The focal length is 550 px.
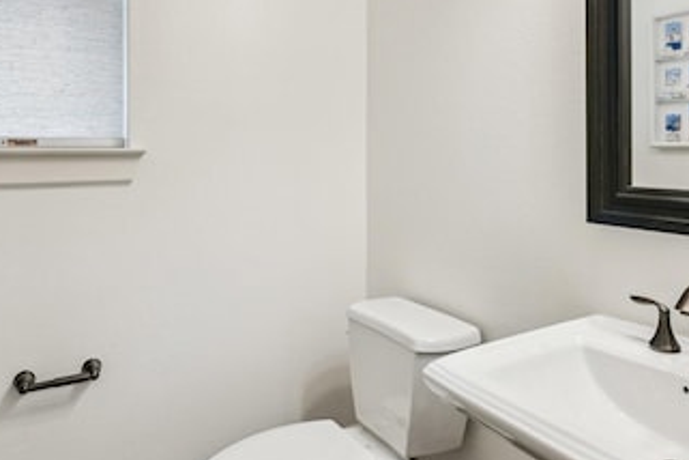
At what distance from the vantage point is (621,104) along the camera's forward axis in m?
1.09

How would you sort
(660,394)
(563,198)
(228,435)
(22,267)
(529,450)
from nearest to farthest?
(529,450), (660,394), (563,198), (22,267), (228,435)

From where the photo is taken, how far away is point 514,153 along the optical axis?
139cm

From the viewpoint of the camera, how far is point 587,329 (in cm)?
114

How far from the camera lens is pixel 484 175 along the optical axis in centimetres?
150

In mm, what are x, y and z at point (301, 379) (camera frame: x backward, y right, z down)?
(-2008, -135, 489)

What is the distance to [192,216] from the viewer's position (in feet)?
5.74

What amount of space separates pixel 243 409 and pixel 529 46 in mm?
1420

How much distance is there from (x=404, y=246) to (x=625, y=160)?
868 millimetres

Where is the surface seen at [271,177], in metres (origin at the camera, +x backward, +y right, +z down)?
(-1.87, -0.24, -0.19)

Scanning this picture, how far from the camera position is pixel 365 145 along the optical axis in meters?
2.02

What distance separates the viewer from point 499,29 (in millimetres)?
1387

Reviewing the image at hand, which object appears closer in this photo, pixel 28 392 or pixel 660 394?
pixel 660 394

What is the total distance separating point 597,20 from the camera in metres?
1.08

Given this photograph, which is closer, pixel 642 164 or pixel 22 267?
pixel 642 164

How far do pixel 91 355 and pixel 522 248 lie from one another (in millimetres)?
1219

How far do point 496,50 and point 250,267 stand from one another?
3.39 ft

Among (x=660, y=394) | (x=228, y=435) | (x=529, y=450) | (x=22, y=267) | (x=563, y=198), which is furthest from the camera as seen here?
(x=228, y=435)

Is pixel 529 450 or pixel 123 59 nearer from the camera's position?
pixel 529 450

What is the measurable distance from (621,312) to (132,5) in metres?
1.50

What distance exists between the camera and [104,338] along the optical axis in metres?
1.68

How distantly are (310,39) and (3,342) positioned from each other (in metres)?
1.24

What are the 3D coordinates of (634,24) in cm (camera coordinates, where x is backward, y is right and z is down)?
(-105, 60, -42)
